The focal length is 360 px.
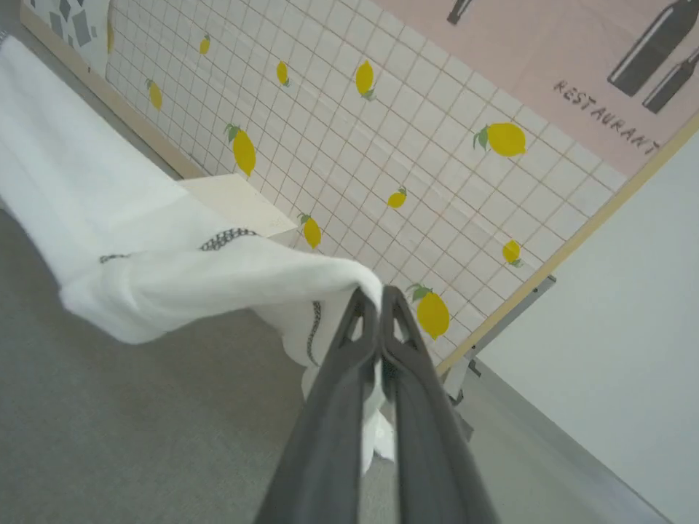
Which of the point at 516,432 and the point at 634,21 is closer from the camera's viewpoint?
the point at 634,21

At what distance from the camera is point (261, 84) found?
80.7cm

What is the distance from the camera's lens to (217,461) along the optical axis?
22.9 cm

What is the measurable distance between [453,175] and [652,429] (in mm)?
708

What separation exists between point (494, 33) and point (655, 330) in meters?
0.639

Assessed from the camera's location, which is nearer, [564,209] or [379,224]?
[564,209]

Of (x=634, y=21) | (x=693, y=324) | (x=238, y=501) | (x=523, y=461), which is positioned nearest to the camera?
(x=238, y=501)

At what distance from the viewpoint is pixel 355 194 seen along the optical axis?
2.525 ft

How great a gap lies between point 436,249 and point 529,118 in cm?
28.1

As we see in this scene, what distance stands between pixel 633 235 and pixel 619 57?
1.087 ft

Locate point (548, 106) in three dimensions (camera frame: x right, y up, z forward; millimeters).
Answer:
(311, 243, 545)

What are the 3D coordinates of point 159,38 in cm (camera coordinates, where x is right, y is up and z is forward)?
(-49.0, 57.7, 92.5)

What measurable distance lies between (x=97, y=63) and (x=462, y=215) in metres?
1.193

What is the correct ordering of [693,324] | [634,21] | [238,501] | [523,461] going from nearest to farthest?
1. [238,501]
2. [634,21]
3. [693,324]
4. [523,461]

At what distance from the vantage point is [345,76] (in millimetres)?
700

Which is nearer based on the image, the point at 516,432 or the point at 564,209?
the point at 564,209

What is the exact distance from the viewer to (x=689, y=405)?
684mm

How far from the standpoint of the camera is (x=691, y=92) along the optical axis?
0.454m

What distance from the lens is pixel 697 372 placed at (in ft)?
2.168

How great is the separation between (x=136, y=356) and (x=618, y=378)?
89.5cm

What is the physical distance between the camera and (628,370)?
72.6 cm

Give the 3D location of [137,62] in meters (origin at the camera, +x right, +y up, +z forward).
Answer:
(-0.585, 0.552, 0.998)

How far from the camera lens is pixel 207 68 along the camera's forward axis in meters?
0.875
